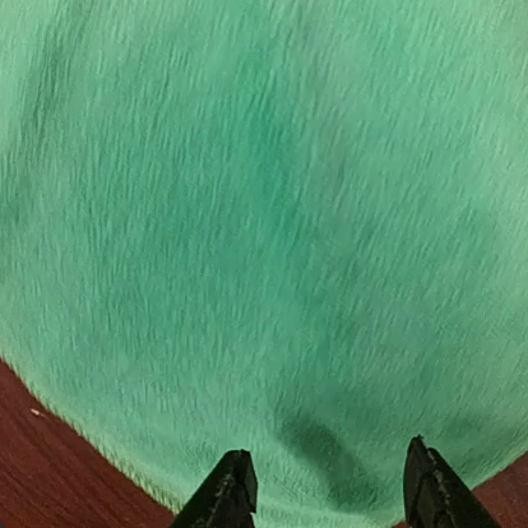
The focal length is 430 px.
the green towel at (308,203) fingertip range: 6.2 centimetres
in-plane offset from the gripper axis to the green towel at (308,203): left by 0.5 centimetres; up by 5.8 centimetres
